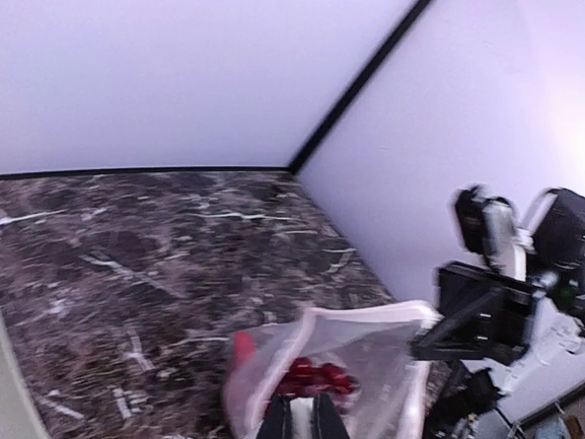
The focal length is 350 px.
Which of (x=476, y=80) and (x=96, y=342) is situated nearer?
(x=96, y=342)

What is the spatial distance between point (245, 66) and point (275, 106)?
171mm

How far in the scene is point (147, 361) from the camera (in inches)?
15.40

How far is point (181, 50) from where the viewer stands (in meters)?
0.527

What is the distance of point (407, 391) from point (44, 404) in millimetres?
366

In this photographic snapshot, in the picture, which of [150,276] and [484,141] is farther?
[484,141]

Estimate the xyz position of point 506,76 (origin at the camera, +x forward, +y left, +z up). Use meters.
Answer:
(0.681, -0.515, 0.346)

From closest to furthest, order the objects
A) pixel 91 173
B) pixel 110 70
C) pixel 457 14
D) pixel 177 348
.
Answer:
pixel 177 348
pixel 110 70
pixel 91 173
pixel 457 14

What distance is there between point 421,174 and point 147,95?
664 mm

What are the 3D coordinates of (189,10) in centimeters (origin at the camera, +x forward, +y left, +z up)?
(47.3, 16.6, 33.5)

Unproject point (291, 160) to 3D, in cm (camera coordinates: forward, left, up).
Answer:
(104.8, 0.3, 17.8)

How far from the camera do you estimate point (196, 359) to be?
0.435 m

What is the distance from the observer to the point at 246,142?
0.843 m

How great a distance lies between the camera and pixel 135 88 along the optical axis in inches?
20.61

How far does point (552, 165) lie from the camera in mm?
640

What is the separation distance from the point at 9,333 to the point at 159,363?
0.645ft

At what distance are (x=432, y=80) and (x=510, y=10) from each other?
0.960ft

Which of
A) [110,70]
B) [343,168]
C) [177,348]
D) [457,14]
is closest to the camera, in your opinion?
[177,348]

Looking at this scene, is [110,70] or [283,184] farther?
[283,184]

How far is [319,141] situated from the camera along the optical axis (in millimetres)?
1007

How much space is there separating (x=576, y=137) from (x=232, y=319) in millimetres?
819

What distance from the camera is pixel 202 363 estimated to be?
0.435 m

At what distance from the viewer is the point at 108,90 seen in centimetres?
49.0
